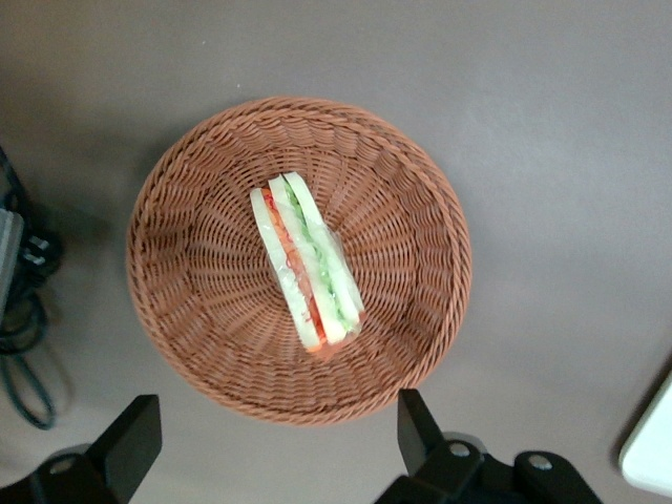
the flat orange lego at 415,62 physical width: not visible
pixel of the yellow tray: not visible
sandwich position in the image: 307,264
